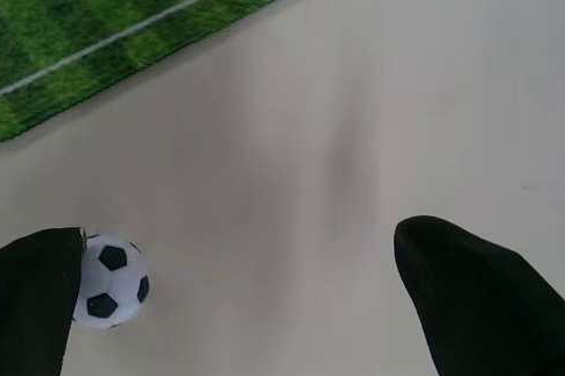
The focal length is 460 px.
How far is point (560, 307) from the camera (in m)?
0.063
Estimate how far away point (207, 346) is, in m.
0.122
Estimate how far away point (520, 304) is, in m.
0.064
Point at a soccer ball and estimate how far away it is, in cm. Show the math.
Location: (111, 281)
Opposite edges: (107, 329), (120, 240)
Size in pixels = sqrt((120 - 107)^2 + (329 - 240)^2) = 90 px
True size: about 2.0 cm
Distance from the camera = focal length * true size / size in pixels = 460 * 2.0 / 90 = 10.2 cm
